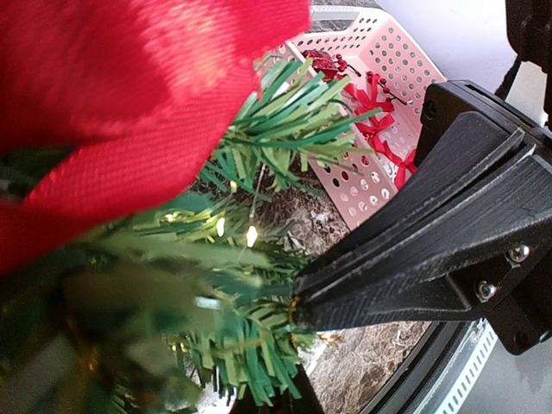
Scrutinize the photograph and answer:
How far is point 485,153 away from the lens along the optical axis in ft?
0.22

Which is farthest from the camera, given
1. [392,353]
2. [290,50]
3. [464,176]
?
[392,353]

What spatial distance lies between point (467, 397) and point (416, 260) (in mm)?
365

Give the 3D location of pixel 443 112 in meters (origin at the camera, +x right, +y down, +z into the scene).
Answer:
(0.068, -0.037, 0.097)

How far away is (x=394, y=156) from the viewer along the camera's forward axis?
324 millimetres

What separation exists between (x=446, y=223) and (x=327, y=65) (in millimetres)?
281

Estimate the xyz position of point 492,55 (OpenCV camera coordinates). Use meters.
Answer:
(0.454, -0.308, 0.423)

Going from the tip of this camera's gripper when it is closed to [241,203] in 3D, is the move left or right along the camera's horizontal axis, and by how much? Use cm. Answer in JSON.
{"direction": "left", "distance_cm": 2.5}

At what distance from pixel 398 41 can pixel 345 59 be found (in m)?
0.08

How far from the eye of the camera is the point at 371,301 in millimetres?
66

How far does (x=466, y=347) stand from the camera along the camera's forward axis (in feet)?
0.91

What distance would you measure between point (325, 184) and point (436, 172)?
200mm

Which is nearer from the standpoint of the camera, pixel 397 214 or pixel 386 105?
pixel 397 214

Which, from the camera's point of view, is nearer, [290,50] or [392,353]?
[290,50]

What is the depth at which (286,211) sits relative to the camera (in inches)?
10.26

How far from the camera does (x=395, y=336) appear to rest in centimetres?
25.5

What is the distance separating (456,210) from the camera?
0.06 metres

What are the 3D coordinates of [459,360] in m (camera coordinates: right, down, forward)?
(0.226, 0.180, 0.269)

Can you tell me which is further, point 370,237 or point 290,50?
point 290,50

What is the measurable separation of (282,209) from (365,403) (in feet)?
0.65

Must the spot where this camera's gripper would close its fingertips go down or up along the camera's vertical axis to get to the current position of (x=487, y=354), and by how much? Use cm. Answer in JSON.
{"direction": "down", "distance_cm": 14.2}

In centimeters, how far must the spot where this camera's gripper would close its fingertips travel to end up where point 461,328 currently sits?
31.3

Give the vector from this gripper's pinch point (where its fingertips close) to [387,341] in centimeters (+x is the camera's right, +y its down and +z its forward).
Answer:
(11.2, 7.4, 15.8)

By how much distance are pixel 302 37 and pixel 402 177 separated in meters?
0.19

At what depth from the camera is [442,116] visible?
0.323 ft

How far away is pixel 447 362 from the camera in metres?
0.26

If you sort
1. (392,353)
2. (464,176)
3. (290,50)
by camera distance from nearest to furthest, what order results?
1. (464,176)
2. (290,50)
3. (392,353)
